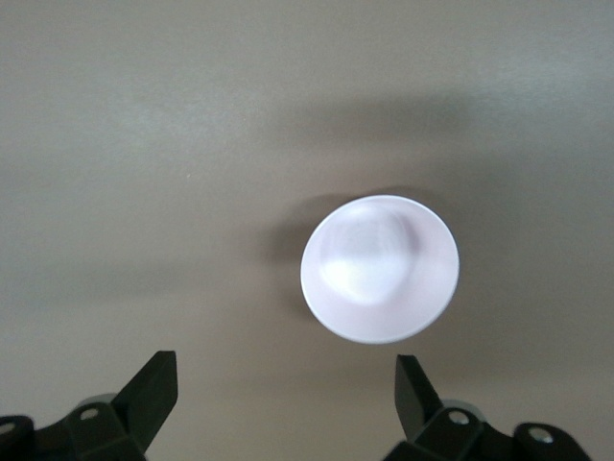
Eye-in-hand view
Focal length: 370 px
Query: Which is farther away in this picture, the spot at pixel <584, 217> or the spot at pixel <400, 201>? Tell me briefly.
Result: The spot at pixel <584, 217> is deeper.
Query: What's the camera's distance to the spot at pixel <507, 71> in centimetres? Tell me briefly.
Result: 27.9 cm, roughly.
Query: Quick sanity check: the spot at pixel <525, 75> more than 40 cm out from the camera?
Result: nope
